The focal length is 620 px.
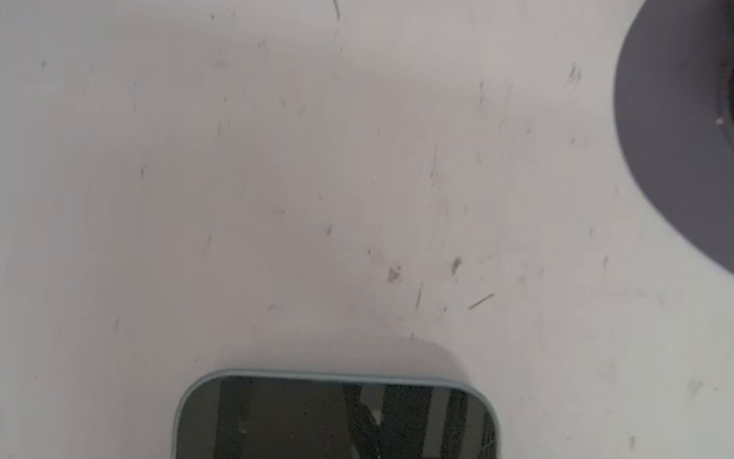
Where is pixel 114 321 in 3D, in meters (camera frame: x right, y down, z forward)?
(-0.060, 0.021, 0.142)

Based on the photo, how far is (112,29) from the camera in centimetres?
14.9

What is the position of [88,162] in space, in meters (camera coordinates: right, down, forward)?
(-0.066, -0.014, 0.145)

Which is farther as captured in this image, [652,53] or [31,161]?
[652,53]

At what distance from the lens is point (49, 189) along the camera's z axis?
143 mm

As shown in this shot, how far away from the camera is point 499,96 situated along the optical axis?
0.526ft

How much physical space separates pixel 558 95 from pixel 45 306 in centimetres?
13.3

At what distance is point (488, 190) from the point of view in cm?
15.7

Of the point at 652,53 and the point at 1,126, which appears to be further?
the point at 652,53

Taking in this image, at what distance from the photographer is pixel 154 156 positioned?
5.80 inches

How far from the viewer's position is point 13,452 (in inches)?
5.33

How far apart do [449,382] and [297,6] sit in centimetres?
9.2

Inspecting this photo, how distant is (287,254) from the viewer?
149 millimetres

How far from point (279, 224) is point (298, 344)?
0.027 m

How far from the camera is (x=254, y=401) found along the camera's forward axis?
0.464ft

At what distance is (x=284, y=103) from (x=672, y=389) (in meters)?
0.116

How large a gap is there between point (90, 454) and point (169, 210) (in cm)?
5.8

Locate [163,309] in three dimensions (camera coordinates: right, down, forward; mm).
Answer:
(-48, 19, 144)

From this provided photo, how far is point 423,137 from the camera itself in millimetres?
157

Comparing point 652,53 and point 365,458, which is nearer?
point 365,458

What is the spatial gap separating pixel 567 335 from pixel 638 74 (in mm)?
63
